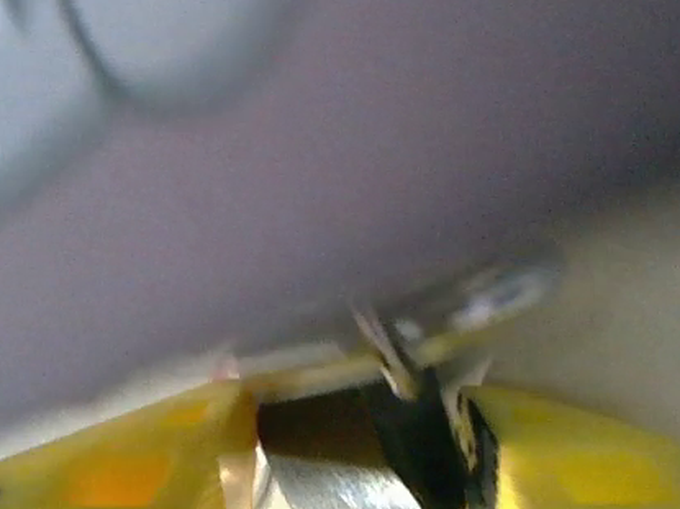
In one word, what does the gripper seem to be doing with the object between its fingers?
Grasping
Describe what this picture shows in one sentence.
A blurry close-up shows yellow gripper fingers at the bottom around a dark and shiny silvery object, with a large greyish-purple shape filling much of the view above.
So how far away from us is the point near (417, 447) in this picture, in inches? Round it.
The camera is 3 inches from the point near (417, 447).
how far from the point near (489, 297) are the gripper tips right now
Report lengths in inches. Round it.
I estimate 1 inch.
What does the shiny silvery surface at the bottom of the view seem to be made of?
Metal or metallic foil
